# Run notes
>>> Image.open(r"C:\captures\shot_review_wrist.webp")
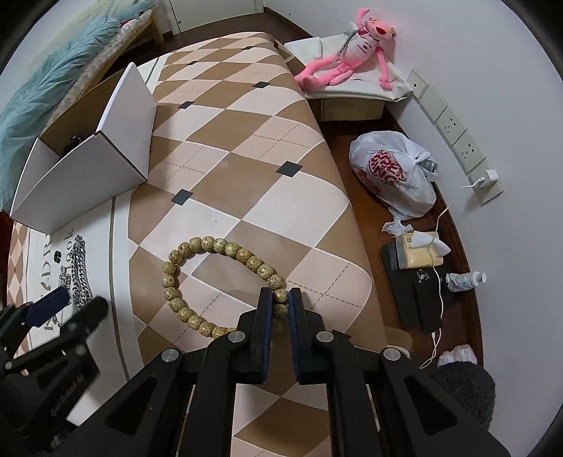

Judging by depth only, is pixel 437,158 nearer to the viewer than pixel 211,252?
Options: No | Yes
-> No
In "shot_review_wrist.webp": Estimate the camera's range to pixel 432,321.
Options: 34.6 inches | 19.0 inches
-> 19.0 inches
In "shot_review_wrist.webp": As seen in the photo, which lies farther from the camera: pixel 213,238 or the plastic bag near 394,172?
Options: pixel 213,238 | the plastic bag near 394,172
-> the plastic bag near 394,172
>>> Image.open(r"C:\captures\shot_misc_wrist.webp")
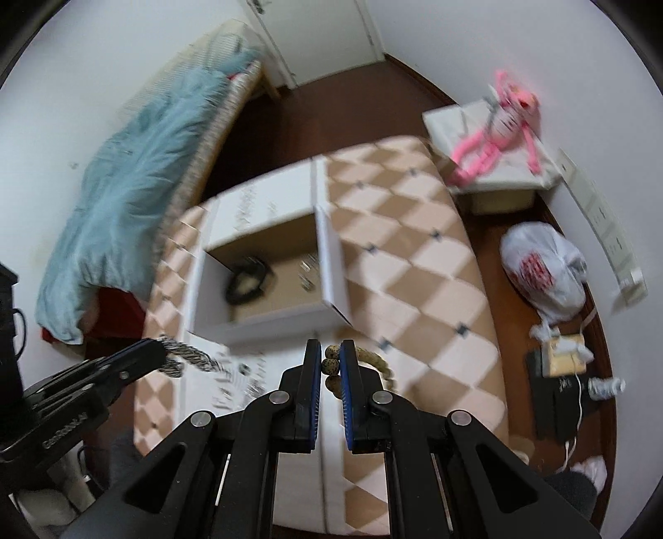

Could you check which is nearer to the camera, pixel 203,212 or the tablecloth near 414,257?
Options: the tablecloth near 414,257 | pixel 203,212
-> the tablecloth near 414,257
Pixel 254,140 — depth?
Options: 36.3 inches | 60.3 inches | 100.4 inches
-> 60.3 inches
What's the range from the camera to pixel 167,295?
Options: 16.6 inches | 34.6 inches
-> 16.6 inches
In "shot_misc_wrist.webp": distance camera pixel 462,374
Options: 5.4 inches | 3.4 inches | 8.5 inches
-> 8.5 inches
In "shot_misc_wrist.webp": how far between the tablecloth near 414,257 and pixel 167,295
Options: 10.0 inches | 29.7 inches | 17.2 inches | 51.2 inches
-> 17.2 inches
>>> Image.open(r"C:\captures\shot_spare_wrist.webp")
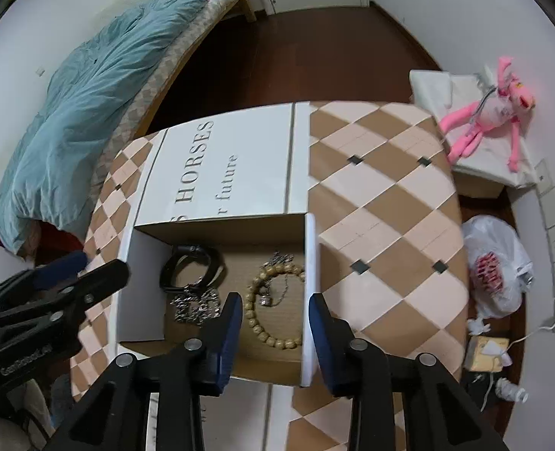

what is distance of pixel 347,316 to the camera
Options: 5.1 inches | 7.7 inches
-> 7.7 inches
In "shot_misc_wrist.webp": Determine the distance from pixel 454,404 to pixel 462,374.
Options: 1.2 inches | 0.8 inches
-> 1.2 inches
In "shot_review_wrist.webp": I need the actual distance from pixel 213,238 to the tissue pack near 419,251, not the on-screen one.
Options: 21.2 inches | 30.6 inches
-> 21.2 inches
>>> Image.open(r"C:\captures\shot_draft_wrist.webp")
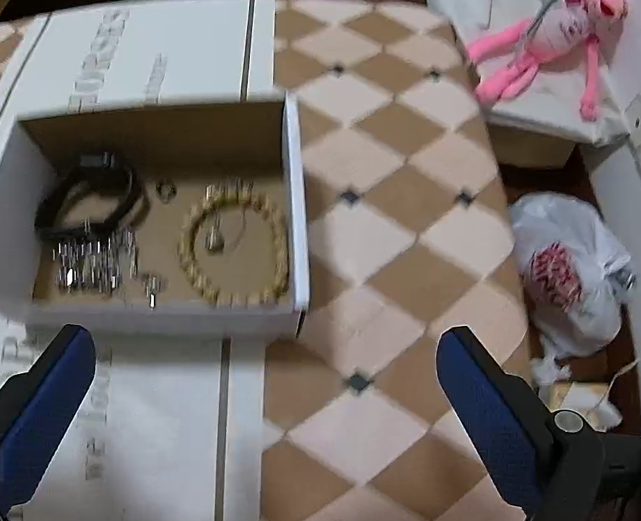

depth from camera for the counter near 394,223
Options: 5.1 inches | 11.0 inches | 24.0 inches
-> 11.0 inches
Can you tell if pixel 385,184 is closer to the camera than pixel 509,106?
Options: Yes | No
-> Yes
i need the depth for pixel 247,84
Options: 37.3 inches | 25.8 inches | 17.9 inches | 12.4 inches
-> 12.4 inches
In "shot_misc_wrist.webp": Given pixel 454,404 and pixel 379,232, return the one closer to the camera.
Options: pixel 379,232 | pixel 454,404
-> pixel 454,404
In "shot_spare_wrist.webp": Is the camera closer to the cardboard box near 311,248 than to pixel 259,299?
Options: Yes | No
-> Yes
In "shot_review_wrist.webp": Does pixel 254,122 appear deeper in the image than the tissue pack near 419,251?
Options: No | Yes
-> No
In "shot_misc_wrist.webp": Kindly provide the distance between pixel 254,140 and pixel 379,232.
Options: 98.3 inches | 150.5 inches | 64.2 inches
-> 64.2 inches
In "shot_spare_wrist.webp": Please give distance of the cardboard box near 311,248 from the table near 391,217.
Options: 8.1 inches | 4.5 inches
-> 4.5 inches
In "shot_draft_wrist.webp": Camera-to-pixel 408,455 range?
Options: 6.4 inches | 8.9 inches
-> 8.9 inches
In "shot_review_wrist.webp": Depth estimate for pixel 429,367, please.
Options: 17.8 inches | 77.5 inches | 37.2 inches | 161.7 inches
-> 17.8 inches
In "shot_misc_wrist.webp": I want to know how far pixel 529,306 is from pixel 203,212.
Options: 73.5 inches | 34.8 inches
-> 34.8 inches
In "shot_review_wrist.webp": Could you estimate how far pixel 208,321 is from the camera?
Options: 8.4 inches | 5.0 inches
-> 5.0 inches
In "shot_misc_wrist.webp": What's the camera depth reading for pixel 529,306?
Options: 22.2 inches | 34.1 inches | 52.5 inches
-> 22.2 inches
